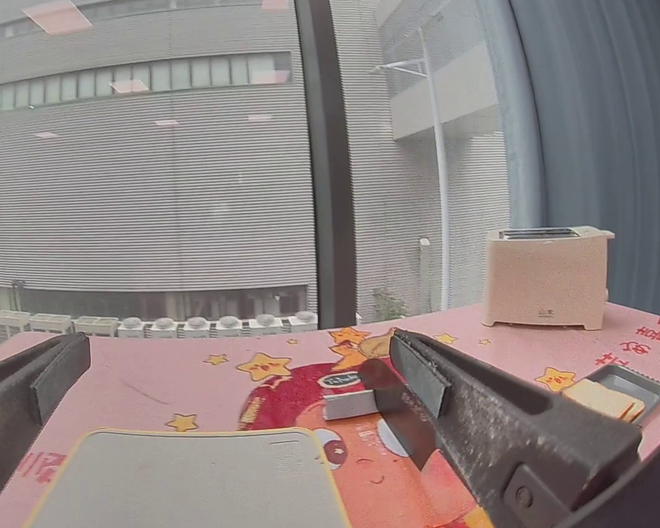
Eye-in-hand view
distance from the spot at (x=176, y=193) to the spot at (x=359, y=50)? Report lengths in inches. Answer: ~27.7 inches.
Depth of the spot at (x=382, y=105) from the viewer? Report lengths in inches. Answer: ~36.4 inches.
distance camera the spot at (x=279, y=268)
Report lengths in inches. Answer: ~37.5 inches.
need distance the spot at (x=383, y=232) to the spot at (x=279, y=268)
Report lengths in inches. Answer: ~12.7 inches.
